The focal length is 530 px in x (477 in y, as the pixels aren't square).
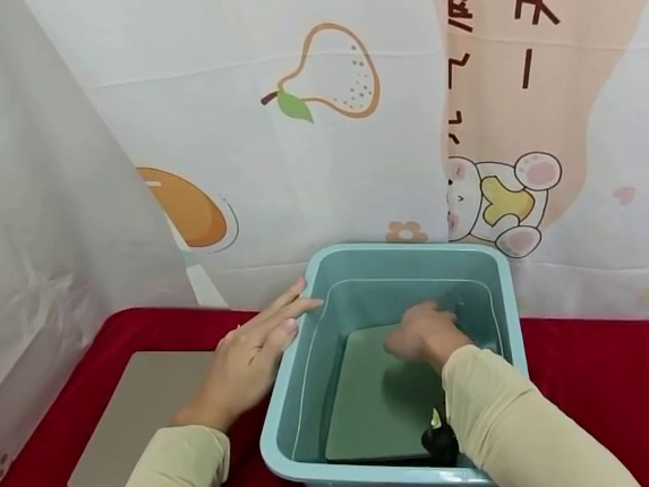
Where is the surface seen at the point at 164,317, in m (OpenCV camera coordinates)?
(-0.234, 0.125, 0.820)

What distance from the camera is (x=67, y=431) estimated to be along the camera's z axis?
2.139 feet

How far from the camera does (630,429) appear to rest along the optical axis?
0.544 meters

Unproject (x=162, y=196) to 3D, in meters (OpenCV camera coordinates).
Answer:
(-0.182, -0.057, 0.657)

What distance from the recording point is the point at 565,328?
68.4 centimetres

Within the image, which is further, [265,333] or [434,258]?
[434,258]

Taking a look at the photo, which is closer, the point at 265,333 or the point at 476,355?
the point at 476,355

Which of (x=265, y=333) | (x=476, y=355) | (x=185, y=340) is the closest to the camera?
(x=476, y=355)

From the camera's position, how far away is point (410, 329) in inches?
19.12

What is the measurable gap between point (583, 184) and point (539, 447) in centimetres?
35.0

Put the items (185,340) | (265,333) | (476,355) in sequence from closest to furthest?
(476,355) → (265,333) → (185,340)

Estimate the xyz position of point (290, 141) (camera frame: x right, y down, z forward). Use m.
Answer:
(-0.033, -0.118, 0.590)

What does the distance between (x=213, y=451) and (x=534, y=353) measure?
1.417 ft

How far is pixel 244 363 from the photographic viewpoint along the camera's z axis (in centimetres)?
51.5

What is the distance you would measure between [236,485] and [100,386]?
24.1 centimetres

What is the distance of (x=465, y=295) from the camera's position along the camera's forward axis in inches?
24.99

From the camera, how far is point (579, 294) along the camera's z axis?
0.664 metres

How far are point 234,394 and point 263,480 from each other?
0.485 ft

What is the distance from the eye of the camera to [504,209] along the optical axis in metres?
0.601

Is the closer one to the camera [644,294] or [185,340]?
[644,294]

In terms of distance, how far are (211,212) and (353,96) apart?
0.785 ft

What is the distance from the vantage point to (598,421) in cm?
56.2

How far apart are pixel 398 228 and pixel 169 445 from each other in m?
0.349
